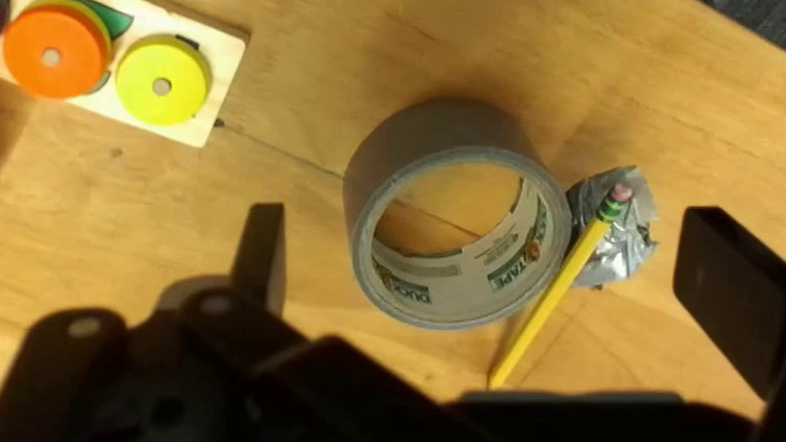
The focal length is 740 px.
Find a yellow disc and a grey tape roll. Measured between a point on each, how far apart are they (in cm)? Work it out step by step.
Yellow disc: at (162, 75), depth ≈ 29.3 cm
Grey tape roll: at (451, 291), depth ≈ 34.1 cm
Offset across the image ≈ 15.6 cm
Depth offset = 34.1 - 29.3 = 4.8 cm
Total distance = √(offset across the image² + depth offset²) = √(15.6² + 4.8²) = 16.3 cm
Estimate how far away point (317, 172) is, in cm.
34.4
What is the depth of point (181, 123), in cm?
30.3
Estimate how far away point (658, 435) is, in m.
0.090
